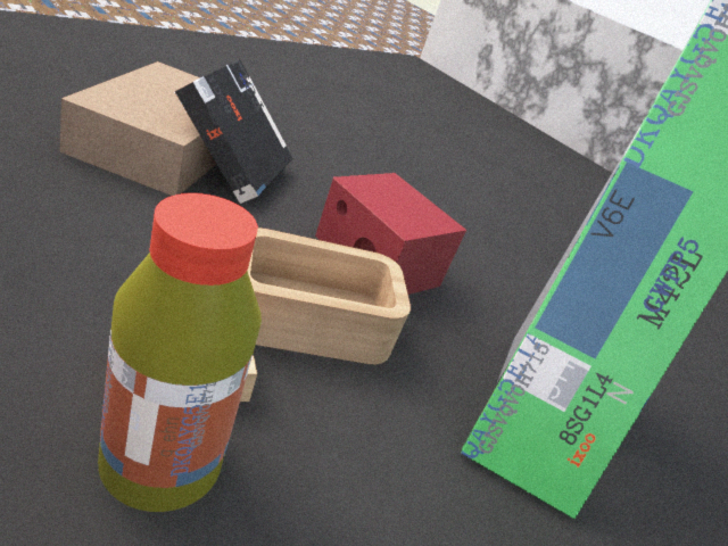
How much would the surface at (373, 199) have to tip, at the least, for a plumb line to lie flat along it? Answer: 90°
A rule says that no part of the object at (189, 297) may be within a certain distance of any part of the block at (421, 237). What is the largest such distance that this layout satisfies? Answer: 5.8 inches
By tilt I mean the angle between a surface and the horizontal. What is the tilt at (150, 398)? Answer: 90°
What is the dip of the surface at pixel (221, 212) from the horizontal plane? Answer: 0°
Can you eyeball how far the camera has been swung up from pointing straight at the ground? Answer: 58°
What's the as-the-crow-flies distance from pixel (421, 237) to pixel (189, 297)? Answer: 8.0 inches
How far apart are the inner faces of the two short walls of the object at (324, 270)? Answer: 3.1 inches
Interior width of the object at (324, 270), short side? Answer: 1.8 inches
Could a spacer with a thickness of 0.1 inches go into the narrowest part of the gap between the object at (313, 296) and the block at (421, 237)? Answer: Yes
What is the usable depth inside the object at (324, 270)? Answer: 1.0 inches
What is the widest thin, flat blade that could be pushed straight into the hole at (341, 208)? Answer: 0.4 inches
